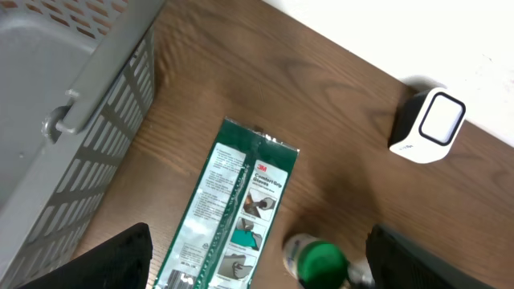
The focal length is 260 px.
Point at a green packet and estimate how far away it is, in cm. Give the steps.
Pixel: (222, 234)
Edge pixels: (189, 202), (268, 235)
Apparent size = √((268 − 189)² + (235 − 202)²) = 86 px
Real size ≈ 13.6 cm
Depth = focal length × real size ÷ apparent size = 260 × 13.6 ÷ 86 = 41.1 cm
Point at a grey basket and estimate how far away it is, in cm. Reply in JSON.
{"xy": [59, 163], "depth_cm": 15.3}
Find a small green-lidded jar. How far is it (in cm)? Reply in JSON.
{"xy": [316, 264], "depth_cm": 35.4}
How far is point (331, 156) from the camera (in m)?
0.478
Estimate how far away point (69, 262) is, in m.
0.064
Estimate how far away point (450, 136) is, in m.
0.465
